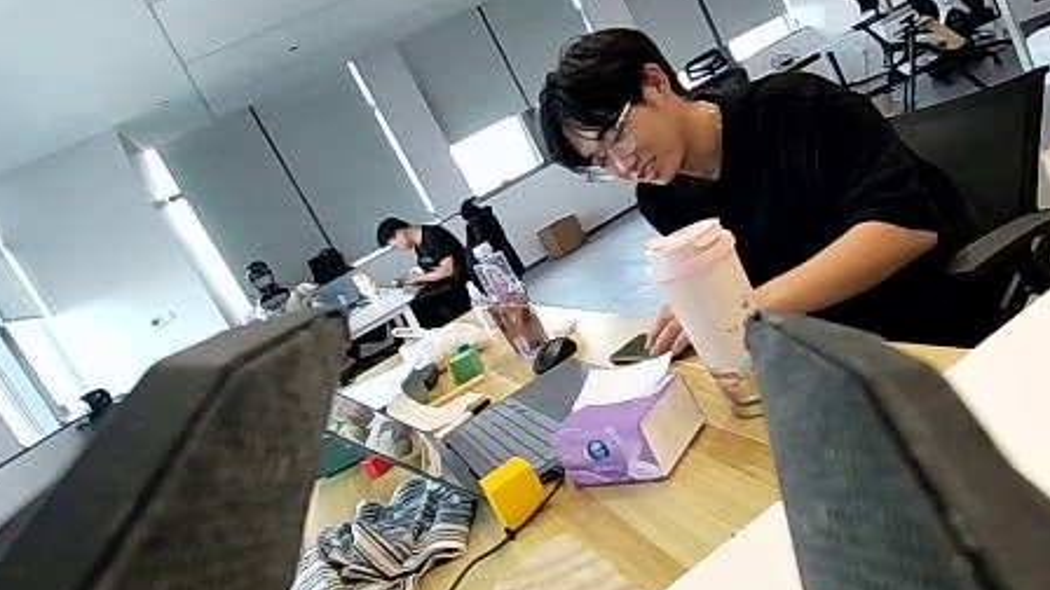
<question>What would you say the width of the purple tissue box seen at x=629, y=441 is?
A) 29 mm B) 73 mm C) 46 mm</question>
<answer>B)</answer>
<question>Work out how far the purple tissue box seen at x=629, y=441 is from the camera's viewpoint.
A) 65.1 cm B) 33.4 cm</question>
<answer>A)</answer>
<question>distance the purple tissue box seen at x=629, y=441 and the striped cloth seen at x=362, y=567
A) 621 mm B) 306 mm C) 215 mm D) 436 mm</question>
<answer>B)</answer>
